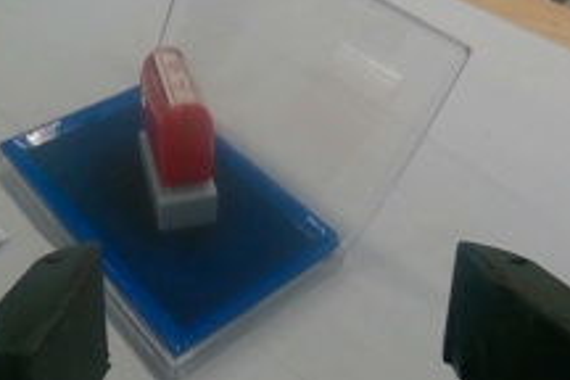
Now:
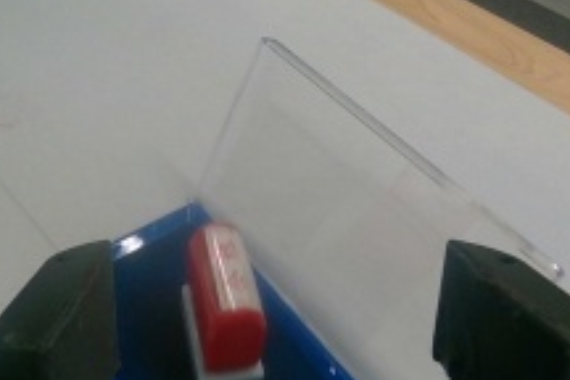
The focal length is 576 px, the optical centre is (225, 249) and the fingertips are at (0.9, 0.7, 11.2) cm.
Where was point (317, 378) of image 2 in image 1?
[269, 206]
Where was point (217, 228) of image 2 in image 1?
[165, 53]
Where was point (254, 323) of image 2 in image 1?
[202, 117]
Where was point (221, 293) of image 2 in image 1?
[170, 95]
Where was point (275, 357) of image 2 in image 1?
[228, 187]
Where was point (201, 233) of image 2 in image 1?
[150, 57]
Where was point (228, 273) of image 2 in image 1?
[175, 81]
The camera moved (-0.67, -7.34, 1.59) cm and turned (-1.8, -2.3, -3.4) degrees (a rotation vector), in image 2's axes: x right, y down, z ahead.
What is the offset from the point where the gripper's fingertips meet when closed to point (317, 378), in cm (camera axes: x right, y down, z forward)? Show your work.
Same point in image 1: (269, 206)
Lens distortion: small
Corrected for the turn = (269, 206) rotated by (1.8, 2.3, 3.4) degrees = (296, 191)
Parallax in y = 191 - 378 = -187 px
Pixels from centre = 191 - 249 = -58 px
Depth = (focal length · move down - pixels from centre · move ahead) / parallax = (576 · (-7.34) - (-58) · 1.59) / (-187) = (-4227.84 - (-92.22)) / (-187) = -4135.62 / (-187) = 22.1 cm
Right of the camera = (x - centre x) · depth / focal length = (317 - 225) · 22.1 / 576 = 3.5 cm
Down from the camera = (y - centre y) · depth / focal length = (378 - 249) · 22.1 / 576 = 4.9 cm
From the fingertips = (right, down, depth) - fingertips = (3.5, 4.9, 22.1) - (0.9, 0.7, 11.2) = (2.6, 4.2, 10.9) cm
Is that point where the fingertips would close? no
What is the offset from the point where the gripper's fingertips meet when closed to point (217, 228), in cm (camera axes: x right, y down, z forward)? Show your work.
Same point in image 1: (165, 53)
Lens distortion: small
Corrected for the turn = (165, 53) rotated by (1.8, 2.3, 3.4) degrees = (200, 31)
Parallax in y = 31 - 228 = -197 px
Pixels from centre = 31 - 249 = -218 px
Depth = (focal length · move down - pixels from centre · move ahead) / parallax = (576 · (-7.34) - (-218) · 1.59) / (-197) = (-4227.84 - (-346.62)) / (-197) = -3881.22 / (-197) = 19.7 cm
Right of the camera = (x - centre x) · depth / focal length = (217 - 225) · 19.7 / 576 = -0.3 cm
Down from the camera = (y - centre y) · depth / focal length = (228 - 249) · 19.7 / 576 = -0.7 cm
From the fingertips = (right, down, depth) - fingertips = (-0.3, -0.7, 19.7) - (0.9, 0.7, 11.2) = (-1.2, -1.4, 8.5) cm
Is that point where the fingertips would close? no
